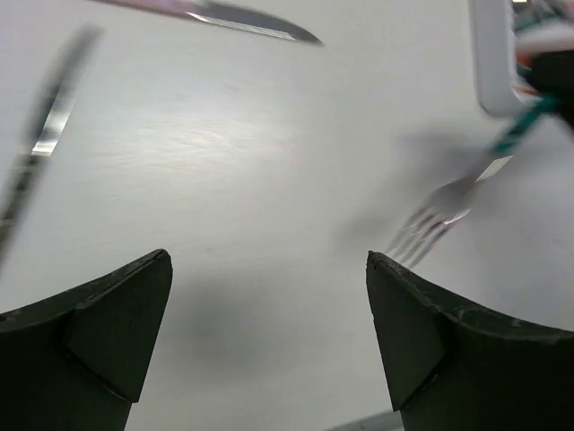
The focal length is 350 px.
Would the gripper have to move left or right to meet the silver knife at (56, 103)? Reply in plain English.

Relative to my fingers, the silver knife at (56, 103) is on my left.

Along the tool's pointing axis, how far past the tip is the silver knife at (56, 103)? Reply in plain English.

To be level with the silver knife at (56, 103), the gripper must still advance 16.7 centimetres.

